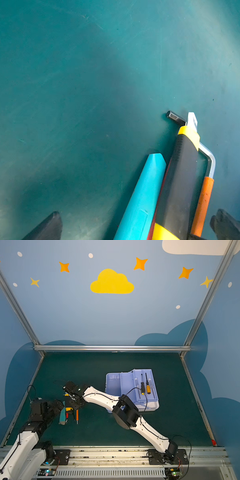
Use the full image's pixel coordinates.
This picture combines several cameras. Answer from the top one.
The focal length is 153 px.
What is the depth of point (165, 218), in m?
0.135
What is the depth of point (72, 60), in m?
0.138
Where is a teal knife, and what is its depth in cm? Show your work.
Position in the image: (141, 204)
Edge pixels: (129, 200), (154, 211)
Apparent span = √((154 − 129)² + (211 − 200)²) = 27 px
True span ≈ 2.5 cm
Depth = focal length × true span ÷ apparent span = 153 × 2.5 ÷ 27 = 14.2 cm
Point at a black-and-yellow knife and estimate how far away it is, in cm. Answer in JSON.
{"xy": [180, 180], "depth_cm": 14.9}
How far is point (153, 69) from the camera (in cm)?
18.2
